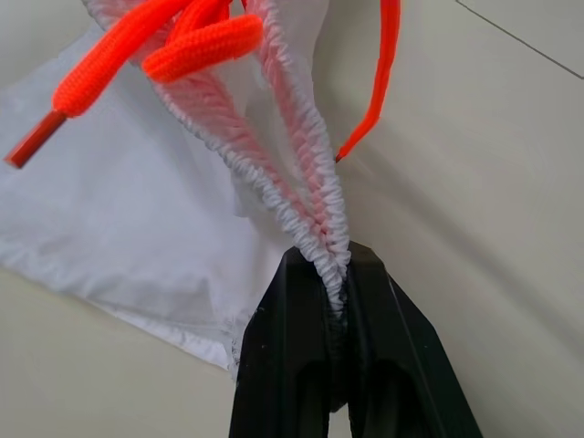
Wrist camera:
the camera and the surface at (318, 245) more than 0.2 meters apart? No.
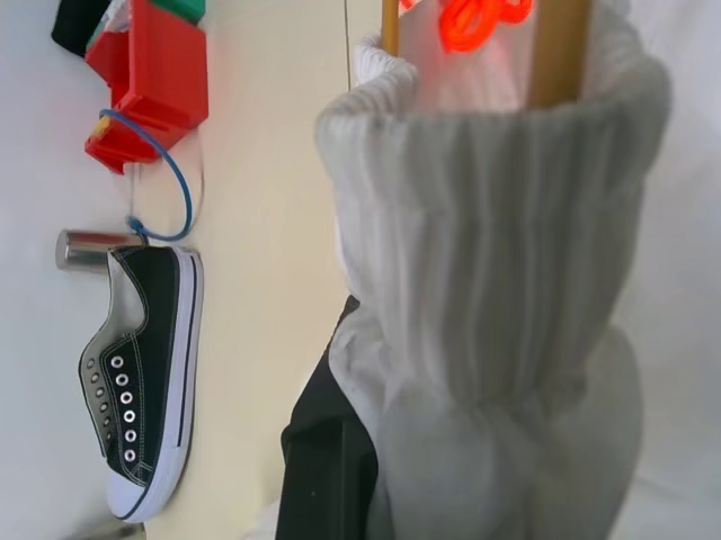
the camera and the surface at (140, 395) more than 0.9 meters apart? No.
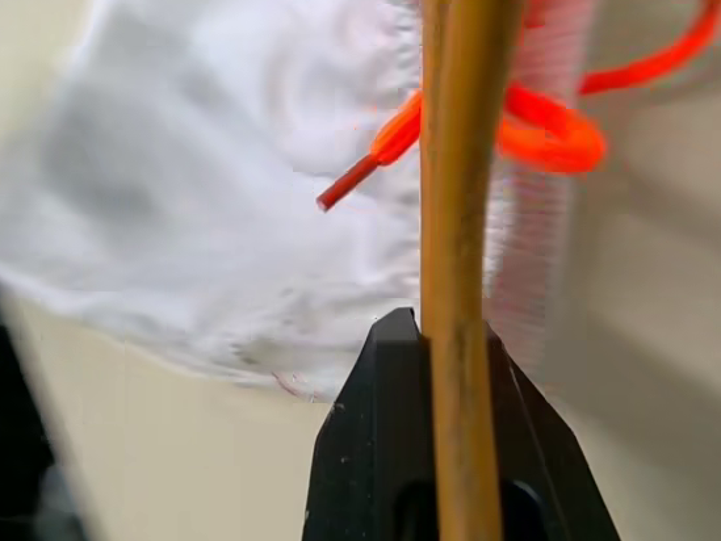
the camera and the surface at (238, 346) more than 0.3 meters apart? No.
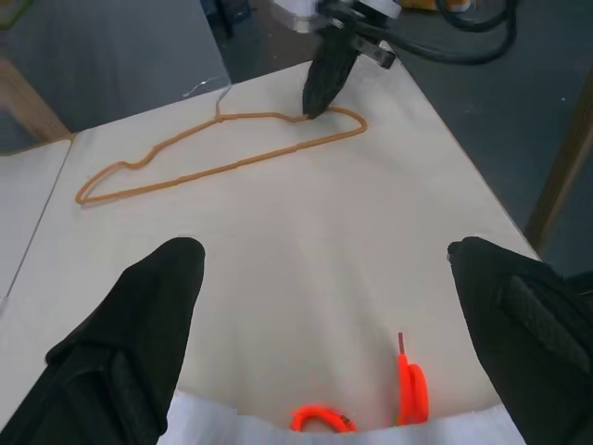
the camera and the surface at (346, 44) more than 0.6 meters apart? No.
